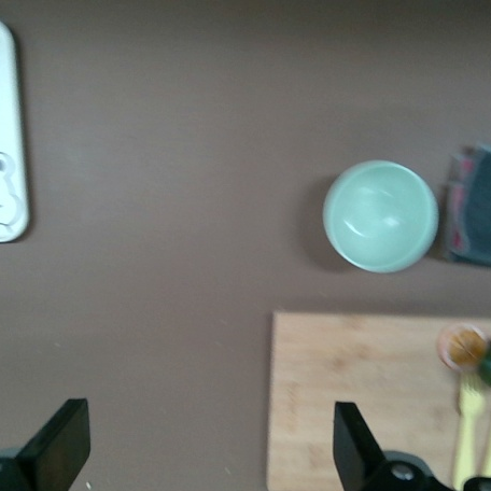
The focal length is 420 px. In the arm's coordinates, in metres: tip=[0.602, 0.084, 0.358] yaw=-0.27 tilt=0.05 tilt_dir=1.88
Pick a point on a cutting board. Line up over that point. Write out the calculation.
Cutting board: at (377, 363)
Going straight down, the gripper lands at: (240, 287)
Offset right in the picture ~ 0.170 m
Offset up in the picture ~ -0.097 m
Picture right, in the arm's axes = (cos(yaw), sin(yaw)) = (cos(-0.27), sin(-0.27)) = (0.964, -0.267)
Picture up, in the arm's axes = (-sin(yaw), cos(yaw)) = (0.267, 0.964)
Move = offset right * picture right + offset up * picture up = 0.170 * (0.964, -0.267) + (-0.097) * (0.267, 0.964) = (0.138, -0.139) m
Goal = tip + move = (0.602, 0.084) + (0.138, -0.139) = (0.740, -0.055) m
Distance to move = sqrt(0.138**2 + (-0.139)**2) = 0.196 m
Lined up before moving (within 0.02 m)? 0.196 >= 0.02, so no
